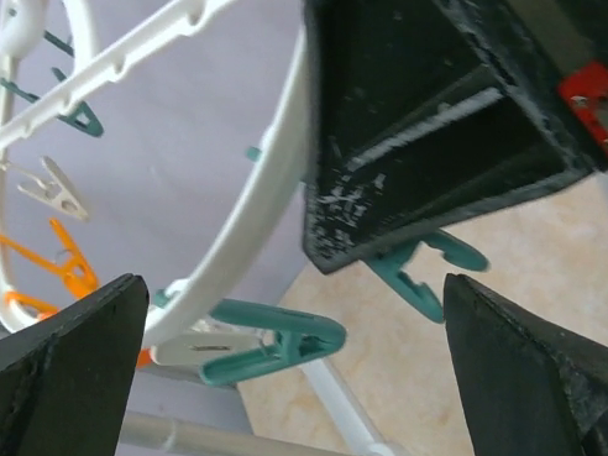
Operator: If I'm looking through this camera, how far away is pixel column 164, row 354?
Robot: 7.5 in
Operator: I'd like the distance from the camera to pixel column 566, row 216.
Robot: 19.1 in
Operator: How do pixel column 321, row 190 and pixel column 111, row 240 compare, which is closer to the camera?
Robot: pixel column 321, row 190
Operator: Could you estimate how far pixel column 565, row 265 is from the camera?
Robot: 18.6 in
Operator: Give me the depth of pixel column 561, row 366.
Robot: 3.3 in
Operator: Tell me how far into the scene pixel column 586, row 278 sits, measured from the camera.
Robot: 17.9 in
